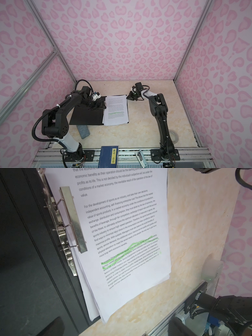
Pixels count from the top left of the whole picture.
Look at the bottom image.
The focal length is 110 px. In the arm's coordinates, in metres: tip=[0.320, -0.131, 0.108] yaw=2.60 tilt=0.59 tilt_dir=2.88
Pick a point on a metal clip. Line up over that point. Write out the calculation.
Metal clip: pixel (72, 219)
Where the gripper would land: (80, 278)
Gap right in the picture ≈ -0.006 m
Gap up in the picture ≈ 0.082 m
Picture right, in the arm's axes = (cos(yaw), sin(yaw)) = (cos(2.60), sin(2.60)) = (-0.857, 0.516)
Picture up, in the arm's axes = (-sin(yaw), cos(yaw)) = (-0.516, -0.857)
Move = gap right × picture right + gap up × picture up = -0.006 × (-0.857, 0.516) + 0.082 × (-0.516, -0.857) = (-0.037, -0.073) m
Target = tip + move = (0.320, -0.131) + (-0.037, -0.073) = (0.283, -0.204) m
Distance to move = √((-0.037)² + (-0.073)²) = 0.082 m
Already lined up (within 0.02 m)? 0.082 ≥ 0.02, so no
